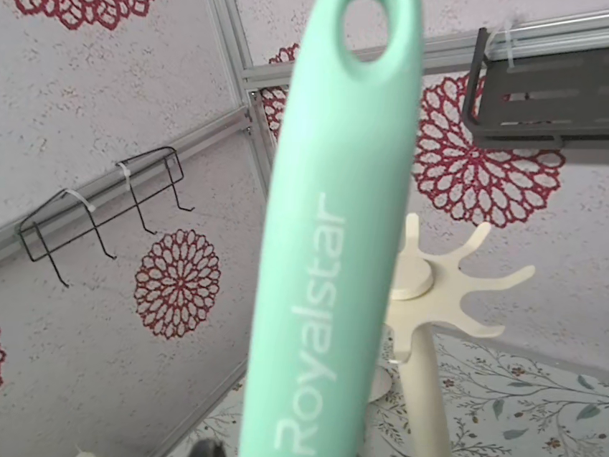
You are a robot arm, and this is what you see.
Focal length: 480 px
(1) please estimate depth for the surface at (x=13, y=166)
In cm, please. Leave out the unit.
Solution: 58.8
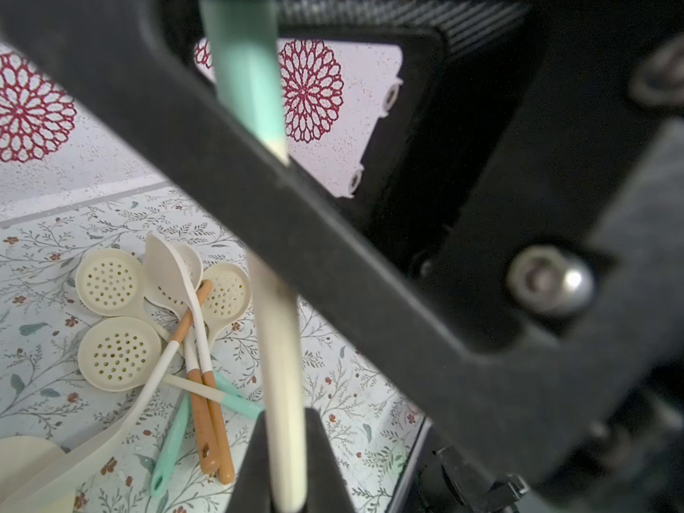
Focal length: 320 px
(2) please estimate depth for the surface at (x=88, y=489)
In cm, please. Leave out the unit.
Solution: 31.9
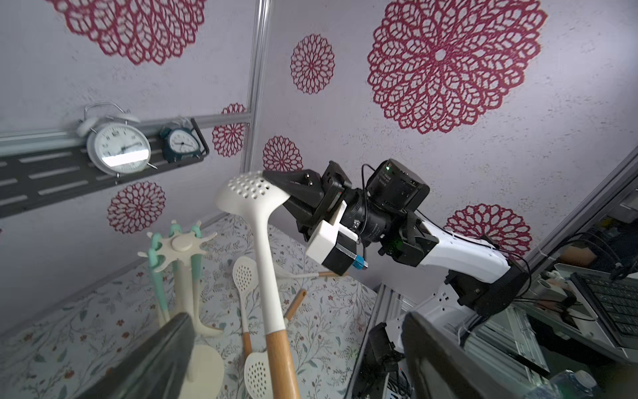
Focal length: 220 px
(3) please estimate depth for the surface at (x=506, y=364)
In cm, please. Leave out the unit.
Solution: 75.2
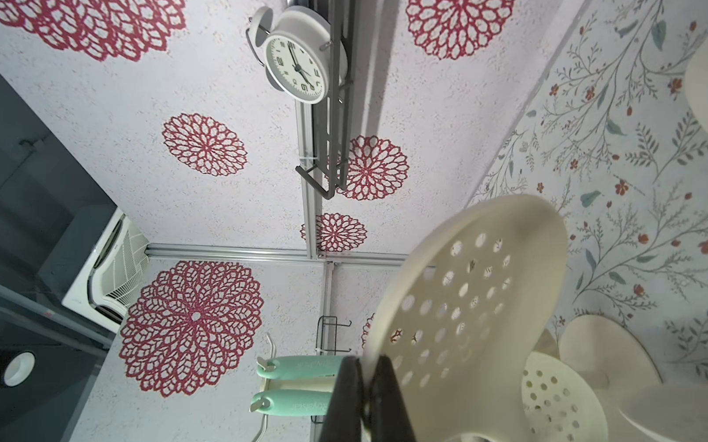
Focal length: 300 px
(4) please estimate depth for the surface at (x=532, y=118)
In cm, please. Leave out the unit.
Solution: 50.5
